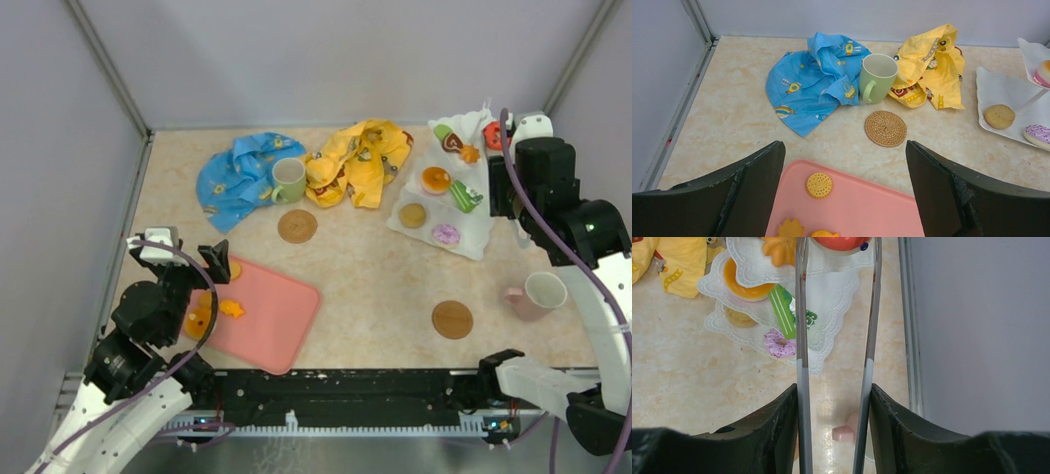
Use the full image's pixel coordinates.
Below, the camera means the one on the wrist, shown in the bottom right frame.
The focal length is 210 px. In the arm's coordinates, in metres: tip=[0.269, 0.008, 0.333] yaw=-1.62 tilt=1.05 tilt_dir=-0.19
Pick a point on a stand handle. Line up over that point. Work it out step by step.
Stand handle: at (802, 385)
Going straight down, the gripper lands at: (801, 390)
Error right in the picture ≈ -0.024 m
Error up in the picture ≈ 0.000 m
Picture right, in the arm's axes = (cos(yaw), sin(yaw)) = (cos(-1.62), sin(-1.62)) = (-0.049, -0.999)
Picture up, in the arm's axes = (-sin(yaw), cos(yaw)) = (0.999, -0.049)
Move = error right × picture right + error up × picture up = -0.024 × (-0.049, -0.999) + 0.000 × (0.999, -0.049) = (0.001, 0.024) m
Goal = tip + move = (0.269, 0.008) + (0.001, 0.024) = (0.270, 0.032) m
Distance to move = √(0.001² + 0.024²) = 0.024 m
Lined up before the move (within 0.02 m)? 0.024 ≥ 0.02, so no
